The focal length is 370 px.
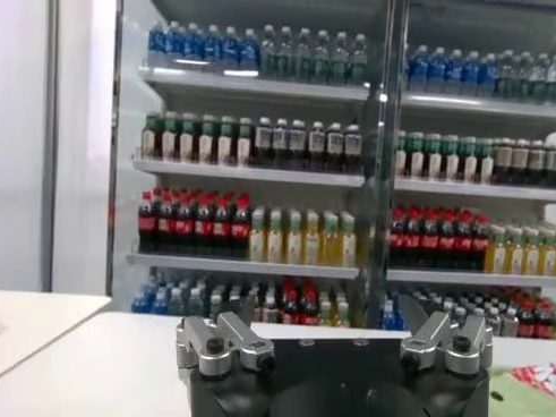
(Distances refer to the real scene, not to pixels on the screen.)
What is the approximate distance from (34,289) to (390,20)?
7.226 ft

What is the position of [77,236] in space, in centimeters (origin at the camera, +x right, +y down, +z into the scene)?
(-112.5, 15.7, 218.0)

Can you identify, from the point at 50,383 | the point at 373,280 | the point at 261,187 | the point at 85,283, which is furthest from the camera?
the point at 85,283

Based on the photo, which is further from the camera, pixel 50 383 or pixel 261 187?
pixel 261 187

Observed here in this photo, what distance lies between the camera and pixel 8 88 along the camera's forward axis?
6.539 feet

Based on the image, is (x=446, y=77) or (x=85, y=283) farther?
(x=85, y=283)

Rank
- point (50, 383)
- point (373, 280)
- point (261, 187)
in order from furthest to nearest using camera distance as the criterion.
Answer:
point (261, 187) > point (373, 280) > point (50, 383)

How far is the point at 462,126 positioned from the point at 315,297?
1.018 meters

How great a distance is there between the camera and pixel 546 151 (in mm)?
1451

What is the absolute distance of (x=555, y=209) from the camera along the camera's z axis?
167.3 cm

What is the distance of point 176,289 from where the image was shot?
1476 mm

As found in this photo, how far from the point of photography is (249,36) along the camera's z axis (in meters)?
1.511

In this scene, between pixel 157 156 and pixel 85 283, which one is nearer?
pixel 157 156

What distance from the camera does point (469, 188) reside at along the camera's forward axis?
1415mm

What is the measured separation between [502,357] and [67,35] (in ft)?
7.744

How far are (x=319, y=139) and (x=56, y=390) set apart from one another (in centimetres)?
121.6

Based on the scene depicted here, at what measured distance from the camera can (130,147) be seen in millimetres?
1422

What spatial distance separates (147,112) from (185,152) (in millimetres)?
212

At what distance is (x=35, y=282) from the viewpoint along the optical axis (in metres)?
2.101

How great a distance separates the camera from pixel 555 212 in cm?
166.9

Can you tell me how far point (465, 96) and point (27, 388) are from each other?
159.6 centimetres

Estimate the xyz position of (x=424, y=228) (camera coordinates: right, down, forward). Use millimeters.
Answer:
(593, 80, 1462)

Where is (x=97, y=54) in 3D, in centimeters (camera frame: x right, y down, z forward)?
(-97.6, -83.4, 210.2)
